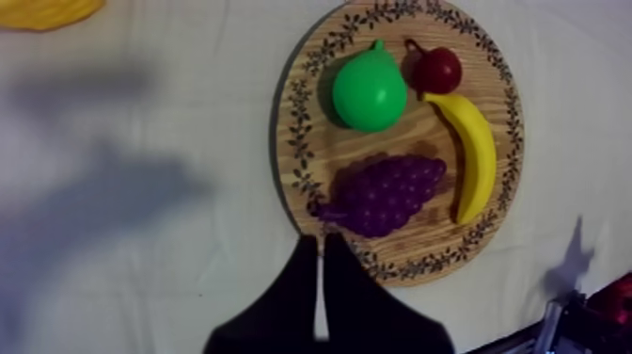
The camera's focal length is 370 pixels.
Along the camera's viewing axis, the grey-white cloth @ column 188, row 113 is three hundred seventeen millimetres out.
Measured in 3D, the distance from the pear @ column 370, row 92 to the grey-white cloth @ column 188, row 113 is one hundred sixty-five millimetres.
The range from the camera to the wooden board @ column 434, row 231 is four hundred six millimetres.
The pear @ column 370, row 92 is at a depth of three hundred thirteen millimetres.
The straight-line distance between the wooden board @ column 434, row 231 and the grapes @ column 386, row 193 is one hundred fourteen millimetres.
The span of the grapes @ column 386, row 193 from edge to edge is sixty-eight millimetres.
